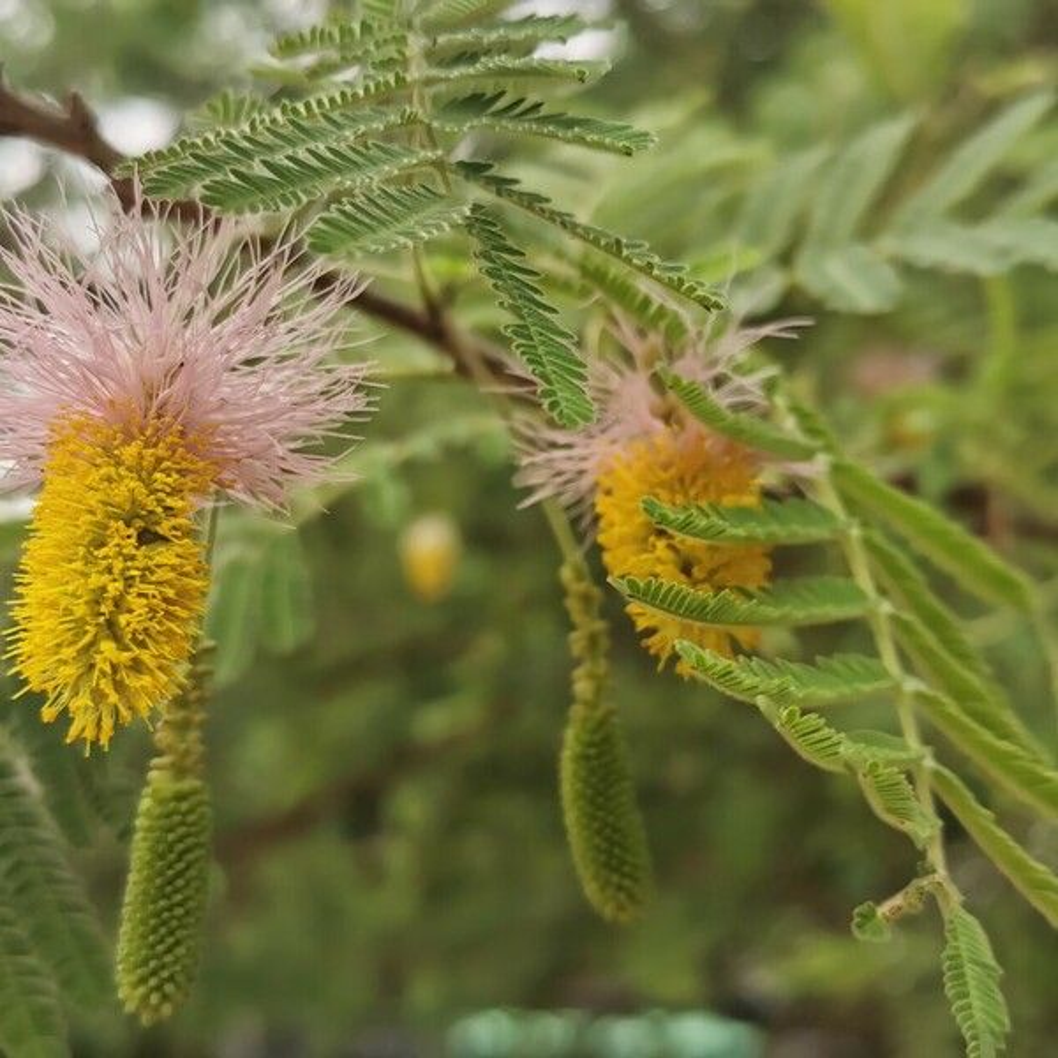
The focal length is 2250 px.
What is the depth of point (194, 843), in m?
0.23
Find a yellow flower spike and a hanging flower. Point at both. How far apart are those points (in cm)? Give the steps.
Yellow flower spike: at (111, 575), depth ≈ 21.0 cm
Hanging flower: at (660, 471), depth ≈ 23.8 cm
Offset across the image ≈ 5.4 cm
Depth offset = 23.8 - 21.0 = 2.8 cm
Straight-line distance = √(offset across the image² + depth offset²) = √(5.4² + 2.8²) = 6.1 cm
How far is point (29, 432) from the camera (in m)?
0.23
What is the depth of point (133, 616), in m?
0.21
